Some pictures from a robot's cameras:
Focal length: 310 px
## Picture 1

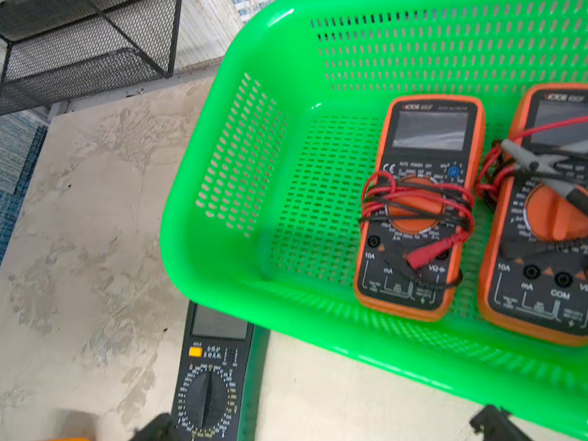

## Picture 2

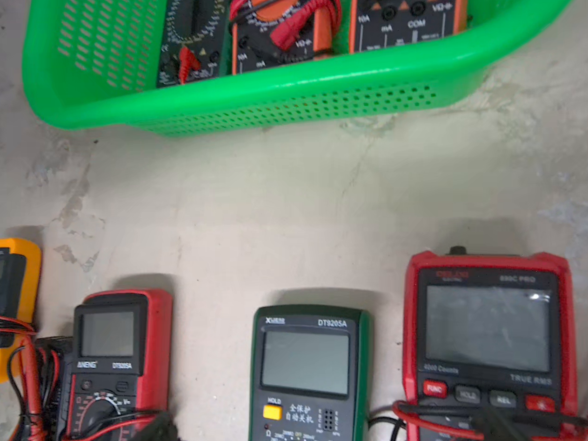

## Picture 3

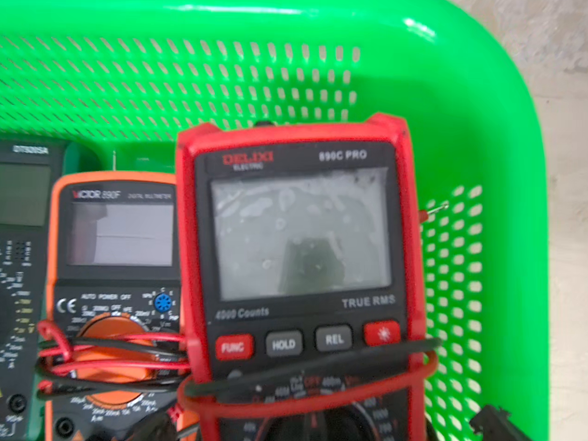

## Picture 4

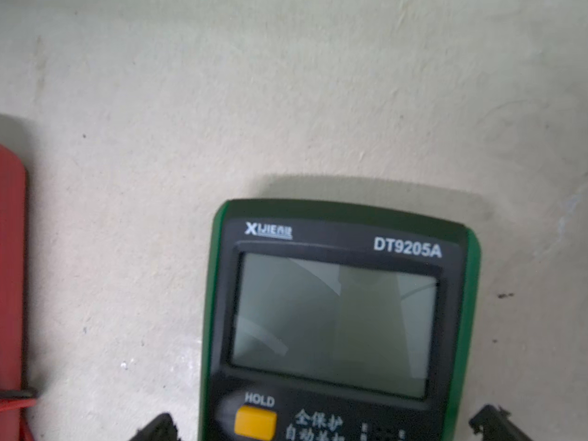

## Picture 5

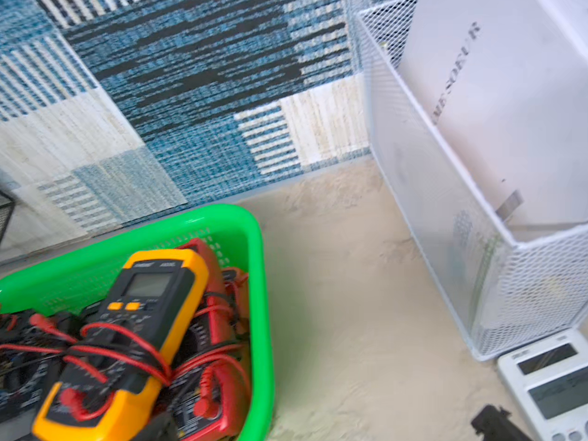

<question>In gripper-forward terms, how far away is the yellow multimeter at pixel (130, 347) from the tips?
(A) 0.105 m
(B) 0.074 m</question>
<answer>(A) 0.105 m</answer>
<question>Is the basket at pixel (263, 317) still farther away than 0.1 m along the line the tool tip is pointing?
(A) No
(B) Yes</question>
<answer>(B) Yes</answer>
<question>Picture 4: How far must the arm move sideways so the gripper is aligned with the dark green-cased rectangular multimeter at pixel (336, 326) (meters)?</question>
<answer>Right: 0.002 m</answer>
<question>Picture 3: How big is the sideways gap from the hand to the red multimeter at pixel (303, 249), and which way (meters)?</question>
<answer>Left: 0.009 m</answer>
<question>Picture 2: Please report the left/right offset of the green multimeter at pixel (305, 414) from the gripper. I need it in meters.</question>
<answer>Left: 0.016 m</answer>
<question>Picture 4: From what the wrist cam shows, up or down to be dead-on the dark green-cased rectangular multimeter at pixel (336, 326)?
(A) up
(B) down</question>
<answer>(A) up</answer>
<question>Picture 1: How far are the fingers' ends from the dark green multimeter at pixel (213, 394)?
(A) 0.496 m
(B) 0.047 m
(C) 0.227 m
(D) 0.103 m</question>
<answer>(C) 0.227 m</answer>
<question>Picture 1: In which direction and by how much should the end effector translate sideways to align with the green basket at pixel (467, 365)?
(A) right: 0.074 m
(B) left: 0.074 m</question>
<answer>(A) right: 0.074 m</answer>
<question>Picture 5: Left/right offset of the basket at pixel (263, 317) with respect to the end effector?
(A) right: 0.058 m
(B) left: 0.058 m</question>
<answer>(B) left: 0.058 m</answer>
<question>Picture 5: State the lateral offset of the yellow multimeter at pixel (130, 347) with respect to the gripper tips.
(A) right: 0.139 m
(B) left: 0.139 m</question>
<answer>(B) left: 0.139 m</answer>
